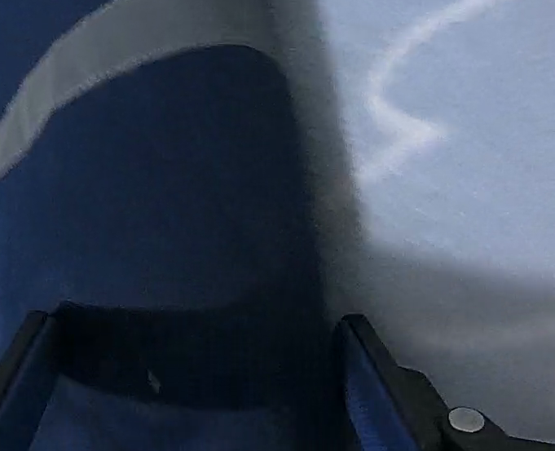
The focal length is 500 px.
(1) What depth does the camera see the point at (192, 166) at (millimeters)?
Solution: 110 millimetres.
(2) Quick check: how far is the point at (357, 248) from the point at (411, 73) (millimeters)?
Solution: They're about 42 millimetres apart.
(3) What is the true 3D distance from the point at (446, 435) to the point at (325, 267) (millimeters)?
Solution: roughly 55 millimetres
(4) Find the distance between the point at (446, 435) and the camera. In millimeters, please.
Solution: Close to 72 millimetres.
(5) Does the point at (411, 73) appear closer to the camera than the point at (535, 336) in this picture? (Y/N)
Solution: N.
